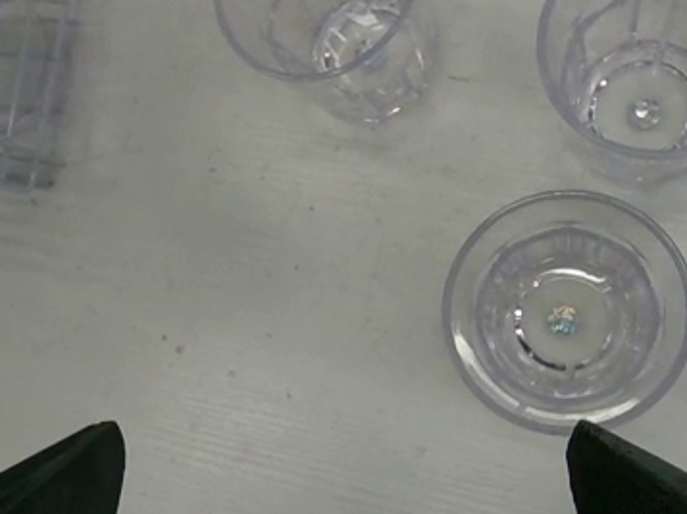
Point <364, 393> or point <68, 68>: which one is nearer the camera?
Point <364, 393>
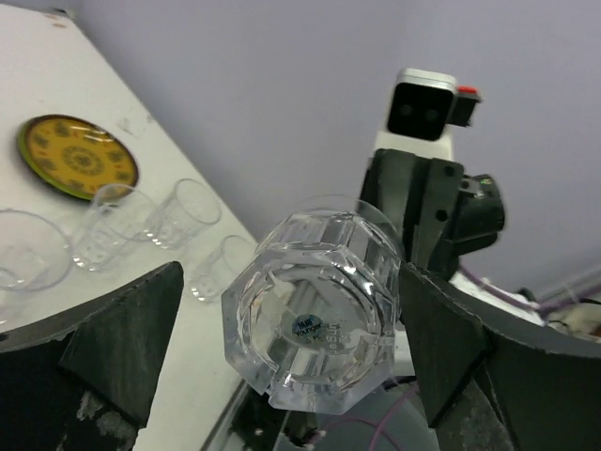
Point <455, 428> or point <208, 280>: which one is nearer the camera?
Point <455, 428>
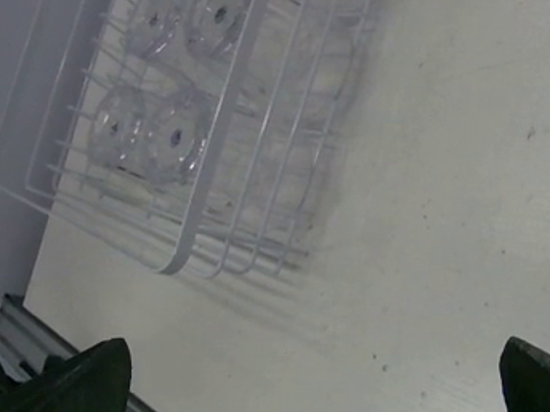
Point <162, 302> or point <175, 172>: which one is nearer the camera?
Point <175, 172>
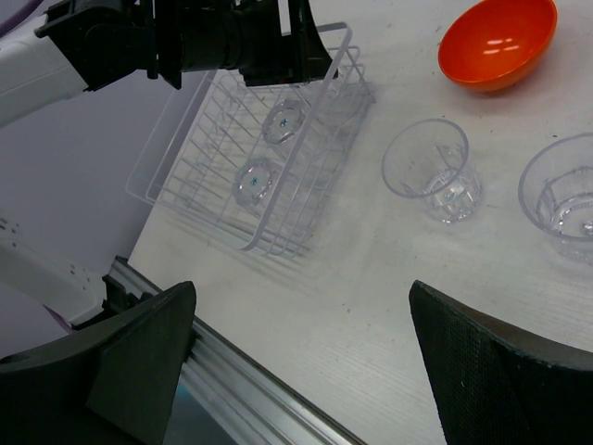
Point <337, 379> or point <500, 288>: which one is nearer the camera?
Point <500, 288>
